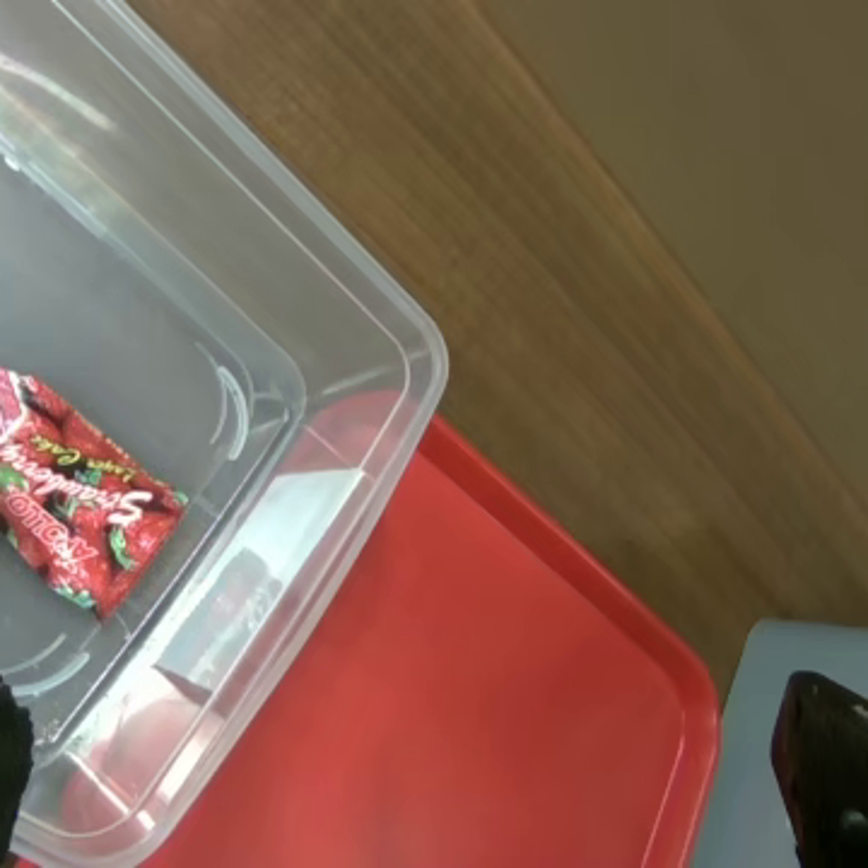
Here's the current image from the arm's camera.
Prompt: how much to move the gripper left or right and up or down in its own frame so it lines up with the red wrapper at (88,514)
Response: 11.0 centimetres left, 7.3 centimetres down.

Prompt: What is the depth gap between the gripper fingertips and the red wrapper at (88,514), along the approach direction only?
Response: Roughly 16.3 centimetres.

